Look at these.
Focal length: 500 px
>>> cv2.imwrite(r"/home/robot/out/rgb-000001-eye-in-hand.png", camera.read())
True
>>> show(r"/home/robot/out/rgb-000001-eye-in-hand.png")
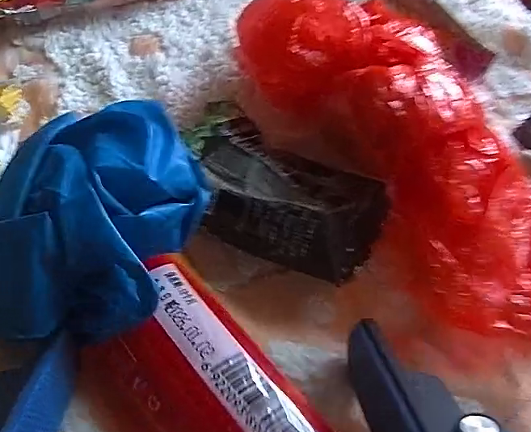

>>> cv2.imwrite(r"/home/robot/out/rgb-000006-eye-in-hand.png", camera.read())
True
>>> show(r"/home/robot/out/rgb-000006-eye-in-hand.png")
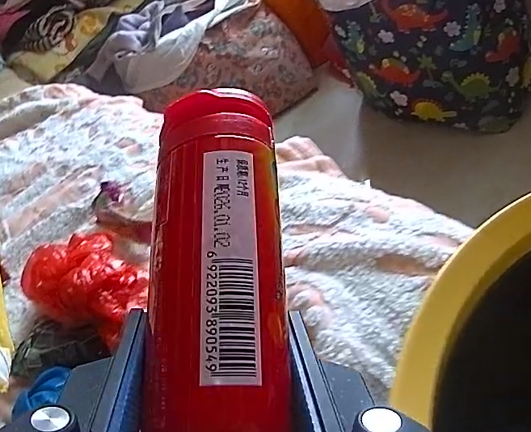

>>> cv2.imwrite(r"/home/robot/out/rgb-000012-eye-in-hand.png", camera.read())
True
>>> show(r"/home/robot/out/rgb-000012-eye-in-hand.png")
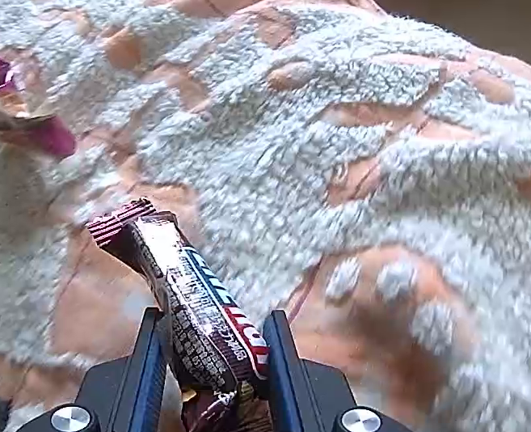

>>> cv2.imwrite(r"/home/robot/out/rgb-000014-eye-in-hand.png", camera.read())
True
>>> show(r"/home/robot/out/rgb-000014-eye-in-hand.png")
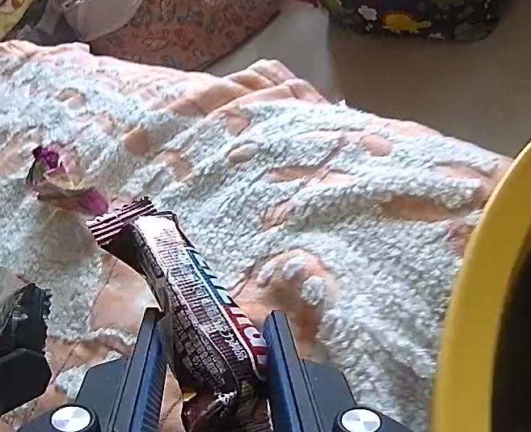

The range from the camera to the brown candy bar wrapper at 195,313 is 11 cm.
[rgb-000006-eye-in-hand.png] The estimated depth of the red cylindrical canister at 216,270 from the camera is 10 cm.
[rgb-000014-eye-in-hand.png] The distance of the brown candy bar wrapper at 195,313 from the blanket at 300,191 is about 14 cm.
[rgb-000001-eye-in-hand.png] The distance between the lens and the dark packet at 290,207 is 14 cm.
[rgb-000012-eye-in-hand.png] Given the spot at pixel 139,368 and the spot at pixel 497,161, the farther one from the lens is the spot at pixel 497,161.
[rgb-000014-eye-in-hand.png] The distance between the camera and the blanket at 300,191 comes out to 24 cm.
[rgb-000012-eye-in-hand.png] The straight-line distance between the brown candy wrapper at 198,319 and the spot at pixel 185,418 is 2 cm.
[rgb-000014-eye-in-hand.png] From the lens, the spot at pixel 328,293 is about 20 cm away.
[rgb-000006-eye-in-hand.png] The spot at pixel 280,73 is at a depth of 147 cm.
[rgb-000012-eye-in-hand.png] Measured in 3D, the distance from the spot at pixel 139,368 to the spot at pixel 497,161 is 12 cm.
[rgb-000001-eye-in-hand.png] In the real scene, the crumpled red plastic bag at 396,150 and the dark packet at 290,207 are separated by 4 cm, point to point.
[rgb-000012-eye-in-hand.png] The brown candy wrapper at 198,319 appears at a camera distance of 11 cm.
